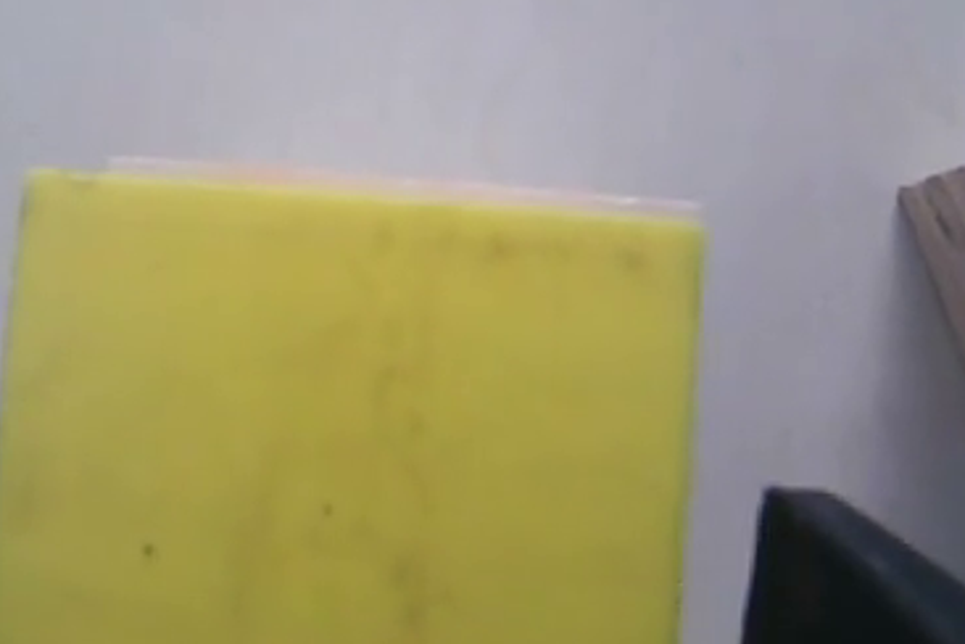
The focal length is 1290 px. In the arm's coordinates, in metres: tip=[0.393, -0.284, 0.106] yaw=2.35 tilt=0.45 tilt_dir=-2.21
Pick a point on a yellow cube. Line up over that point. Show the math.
Yellow cube: pixel (330, 574)
Spot straight below the gripper: (348, 577)
Gap right in the image ≈ -0.001 m
Gap up in the image ≈ 0.002 m
Image right, in the arm's axes = (cos(yaw), sin(yaw)) = (cos(2.35), sin(2.35)) = (-0.703, 0.711)
Image up, in the arm's axes = (-sin(yaw), cos(yaw)) = (-0.711, -0.703)
Move = gap right · image right + gap up · image up = -0.001 · (-0.703, 0.711) + 0.002 · (-0.711, -0.703) = (-0.001, -0.002) m
New position = tip + move = (0.393, -0.284) + (-0.001, -0.002) = (0.392, -0.286) m
Distance to move = √((-0.001)² + (-0.002)²) = 0.002 m
Lined up to begin with (within 0.02 m)? 0.002 < 0.02, so yes
